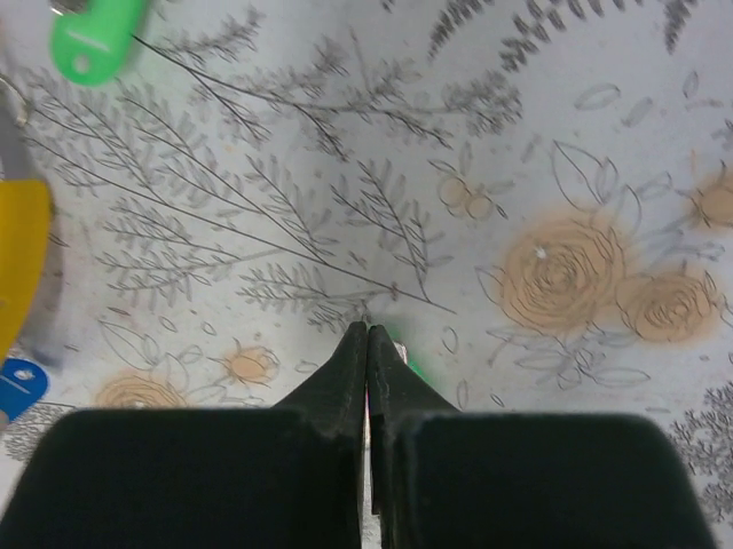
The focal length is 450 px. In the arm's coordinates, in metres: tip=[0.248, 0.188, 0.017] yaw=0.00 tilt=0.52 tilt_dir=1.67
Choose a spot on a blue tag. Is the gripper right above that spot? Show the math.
Blue tag: pixel (24, 382)
Spot straight below the gripper: (370, 319)
Gap right in the picture ≈ -0.130 m
Gap up in the picture ≈ -0.025 m
Picture right, in the arm's axes = (cos(yaw), sin(yaw)) = (cos(0.00), sin(0.00)) = (1.000, 0.000)
Picture up, in the arm's axes = (-sin(yaw), cos(yaw)) = (0.000, 1.000)
Move = gap right × picture right + gap up × picture up = -0.130 × (1.000, 0.000) + (-0.025) × (0.000, 1.000) = (-0.130, -0.025) m
Goal = tip + move = (0.248, 0.188) + (-0.130, -0.025) = (0.118, 0.163) m
Distance to move = √((-0.130)² + (-0.025)²) = 0.132 m
Lined up (within 0.02 m)? 0.132 ≥ 0.02, so no
